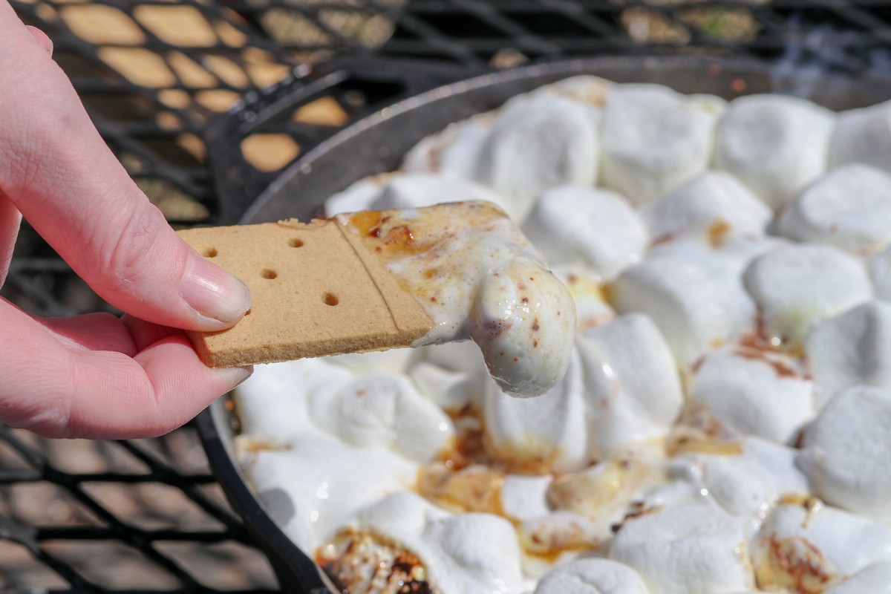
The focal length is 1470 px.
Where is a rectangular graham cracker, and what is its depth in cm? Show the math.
Position in the image: (304, 295)
Edge pixels: (180, 236), (429, 318)
Size in pixels = √((429 - 180)² + (318 - 236)²) = 262 px
Actual size ≈ 5.3 cm
Distance = focal length × actual size / size in pixels = 1470 × 5.3 / 262 = 29.7 cm
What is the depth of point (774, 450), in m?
0.351
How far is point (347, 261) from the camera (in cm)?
30.6
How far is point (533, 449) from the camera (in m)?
0.363
